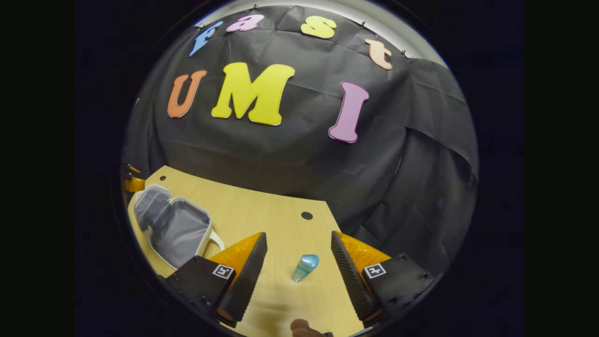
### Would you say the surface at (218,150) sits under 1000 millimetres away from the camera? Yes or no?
Yes.

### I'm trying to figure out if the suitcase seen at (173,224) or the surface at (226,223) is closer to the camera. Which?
The suitcase seen at (173,224).

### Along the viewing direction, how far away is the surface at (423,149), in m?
0.643 metres.

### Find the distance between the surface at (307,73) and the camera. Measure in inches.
20.2 inches.

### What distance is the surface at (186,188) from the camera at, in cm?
57.3 centimetres.

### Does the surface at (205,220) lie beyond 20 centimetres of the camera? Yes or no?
Yes.

